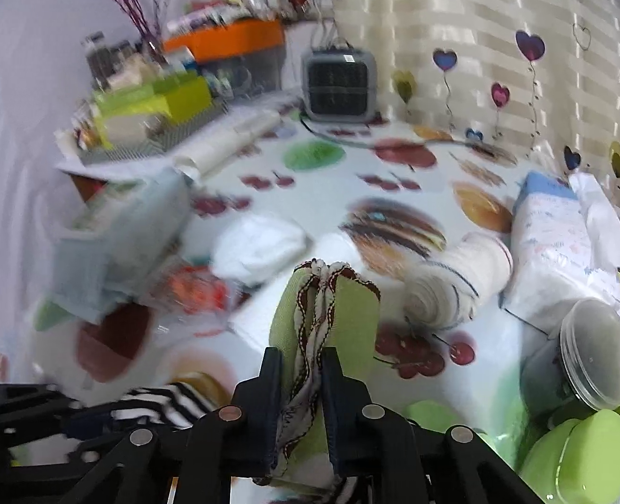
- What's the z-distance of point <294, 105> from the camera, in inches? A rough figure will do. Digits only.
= 25
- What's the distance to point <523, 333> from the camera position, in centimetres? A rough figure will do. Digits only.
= 16
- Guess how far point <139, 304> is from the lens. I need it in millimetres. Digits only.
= 210
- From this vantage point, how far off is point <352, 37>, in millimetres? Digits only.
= 444
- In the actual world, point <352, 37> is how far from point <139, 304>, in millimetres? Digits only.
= 561
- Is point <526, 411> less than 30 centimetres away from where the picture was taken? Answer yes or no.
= yes
